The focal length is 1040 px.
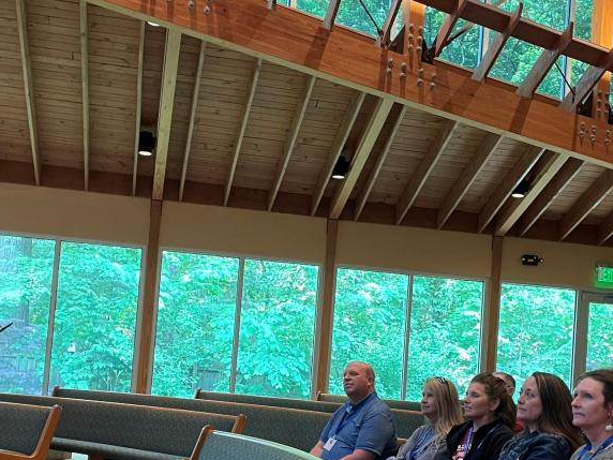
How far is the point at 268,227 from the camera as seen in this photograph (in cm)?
1238

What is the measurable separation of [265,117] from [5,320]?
3647 millimetres

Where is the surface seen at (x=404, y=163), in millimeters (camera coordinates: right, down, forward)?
(1107, -746, 11818)

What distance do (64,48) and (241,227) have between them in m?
3.56

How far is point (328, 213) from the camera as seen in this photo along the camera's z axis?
12565 millimetres

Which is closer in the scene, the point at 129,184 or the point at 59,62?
the point at 59,62

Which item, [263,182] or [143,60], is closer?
[143,60]

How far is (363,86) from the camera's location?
26.8ft

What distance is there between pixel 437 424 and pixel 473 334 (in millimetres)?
8413

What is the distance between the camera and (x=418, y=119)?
10798 millimetres

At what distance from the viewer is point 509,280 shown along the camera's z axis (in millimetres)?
13259

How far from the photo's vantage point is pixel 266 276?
40.7 ft

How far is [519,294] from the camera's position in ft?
43.8

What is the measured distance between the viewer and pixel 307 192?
41.0 feet

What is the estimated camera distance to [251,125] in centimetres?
1086

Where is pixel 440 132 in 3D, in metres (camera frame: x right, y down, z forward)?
(1.41, -1.02, 11.02)

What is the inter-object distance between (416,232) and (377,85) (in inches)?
192

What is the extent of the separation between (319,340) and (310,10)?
4.91 m

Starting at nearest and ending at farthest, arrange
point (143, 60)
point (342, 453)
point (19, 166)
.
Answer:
point (342, 453), point (143, 60), point (19, 166)

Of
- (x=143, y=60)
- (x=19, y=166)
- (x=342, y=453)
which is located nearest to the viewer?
(x=342, y=453)

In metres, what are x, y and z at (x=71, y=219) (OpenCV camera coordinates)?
(-2.64, -0.12, 11.79)

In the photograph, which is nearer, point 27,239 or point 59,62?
point 59,62

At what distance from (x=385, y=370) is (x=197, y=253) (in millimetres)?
2685
